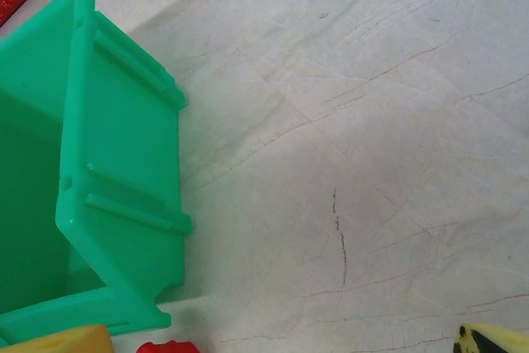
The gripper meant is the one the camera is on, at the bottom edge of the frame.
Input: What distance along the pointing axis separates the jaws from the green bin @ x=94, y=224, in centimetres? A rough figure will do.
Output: 5 cm
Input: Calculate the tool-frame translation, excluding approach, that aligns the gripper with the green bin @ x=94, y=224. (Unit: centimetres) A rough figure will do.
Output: 7 cm left, then 1 cm up
